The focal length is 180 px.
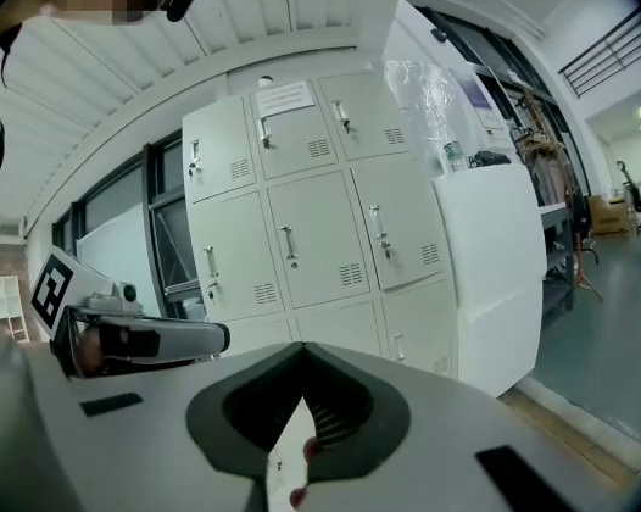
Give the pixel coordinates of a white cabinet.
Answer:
[489, 277]

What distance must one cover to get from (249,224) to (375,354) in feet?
2.079

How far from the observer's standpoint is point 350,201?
597 mm

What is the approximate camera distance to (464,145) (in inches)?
22.56

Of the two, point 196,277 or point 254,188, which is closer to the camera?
point 254,188

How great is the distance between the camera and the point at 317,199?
595 millimetres

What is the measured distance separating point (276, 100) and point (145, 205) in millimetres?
1554

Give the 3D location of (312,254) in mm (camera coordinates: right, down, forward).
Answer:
(-26, -6, 596)

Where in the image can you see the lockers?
(299, 231)

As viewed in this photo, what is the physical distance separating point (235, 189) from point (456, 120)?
3.180 ft

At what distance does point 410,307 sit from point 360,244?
287 mm

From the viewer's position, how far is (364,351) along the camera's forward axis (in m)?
0.601

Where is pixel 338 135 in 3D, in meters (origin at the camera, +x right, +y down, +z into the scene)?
(0.068, -0.432, 0.595)

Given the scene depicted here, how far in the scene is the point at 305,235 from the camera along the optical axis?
0.595 metres

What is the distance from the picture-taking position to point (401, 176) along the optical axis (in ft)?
1.962

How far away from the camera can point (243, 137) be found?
1.926 feet

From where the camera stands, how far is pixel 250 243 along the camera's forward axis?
590 millimetres

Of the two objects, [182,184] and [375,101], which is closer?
[375,101]
